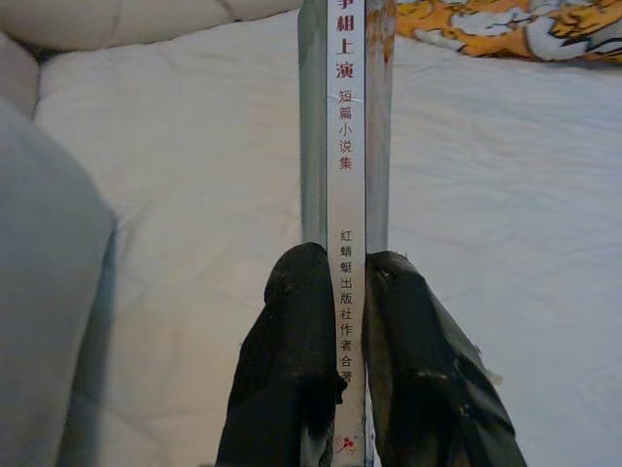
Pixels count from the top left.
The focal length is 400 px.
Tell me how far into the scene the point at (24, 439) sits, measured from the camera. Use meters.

around 0.18 meters

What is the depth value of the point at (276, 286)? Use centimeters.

around 8 centimeters

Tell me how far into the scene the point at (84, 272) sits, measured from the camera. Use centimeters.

around 29 centimeters

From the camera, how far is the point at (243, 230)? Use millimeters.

around 394 millimeters

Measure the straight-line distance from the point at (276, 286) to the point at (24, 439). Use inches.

around 7 inches

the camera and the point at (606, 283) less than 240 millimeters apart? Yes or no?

no

